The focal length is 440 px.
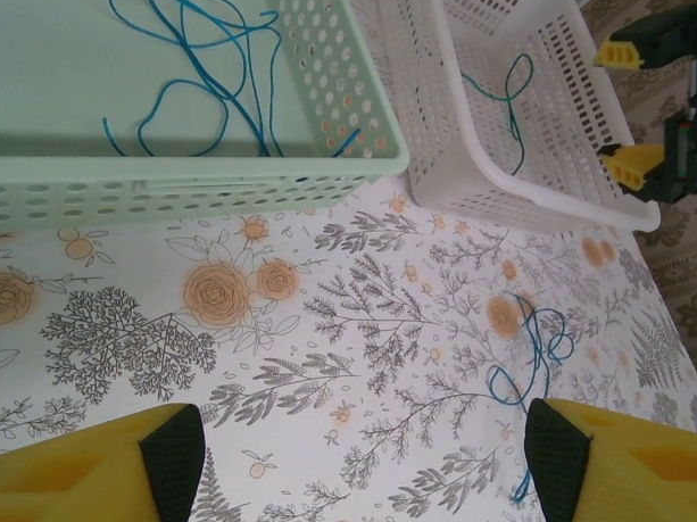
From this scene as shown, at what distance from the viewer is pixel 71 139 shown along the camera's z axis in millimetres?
257

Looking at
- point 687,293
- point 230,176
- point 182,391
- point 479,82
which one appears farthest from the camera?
point 687,293

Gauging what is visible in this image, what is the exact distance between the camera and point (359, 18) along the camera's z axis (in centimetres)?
45.8

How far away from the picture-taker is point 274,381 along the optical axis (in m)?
0.27

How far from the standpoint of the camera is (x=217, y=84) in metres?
0.33

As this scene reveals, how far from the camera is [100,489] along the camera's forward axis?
0.200ft

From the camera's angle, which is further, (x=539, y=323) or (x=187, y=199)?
(x=539, y=323)

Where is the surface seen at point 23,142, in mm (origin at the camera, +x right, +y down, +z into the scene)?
(-178, -65, 243)

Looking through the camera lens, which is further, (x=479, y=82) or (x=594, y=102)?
(x=479, y=82)

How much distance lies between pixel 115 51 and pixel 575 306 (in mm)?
480

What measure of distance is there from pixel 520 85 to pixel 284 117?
349 mm

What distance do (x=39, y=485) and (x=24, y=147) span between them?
0.779ft

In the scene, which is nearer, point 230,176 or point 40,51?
point 230,176

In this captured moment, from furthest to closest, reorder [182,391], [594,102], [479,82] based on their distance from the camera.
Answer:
[479,82]
[594,102]
[182,391]

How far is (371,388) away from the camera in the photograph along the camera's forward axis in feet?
1.00

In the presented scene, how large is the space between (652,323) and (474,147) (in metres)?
0.43

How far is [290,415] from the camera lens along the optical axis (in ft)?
0.88

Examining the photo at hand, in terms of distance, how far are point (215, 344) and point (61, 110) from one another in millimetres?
164

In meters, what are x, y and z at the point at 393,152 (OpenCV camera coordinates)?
(0.030, -0.070, 0.288)

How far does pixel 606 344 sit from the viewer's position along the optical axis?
48.2cm

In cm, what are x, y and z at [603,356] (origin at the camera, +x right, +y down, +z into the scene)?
(27.4, 10.3, 46.9)

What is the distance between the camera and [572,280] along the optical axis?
49.1 cm

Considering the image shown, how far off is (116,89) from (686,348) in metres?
0.76
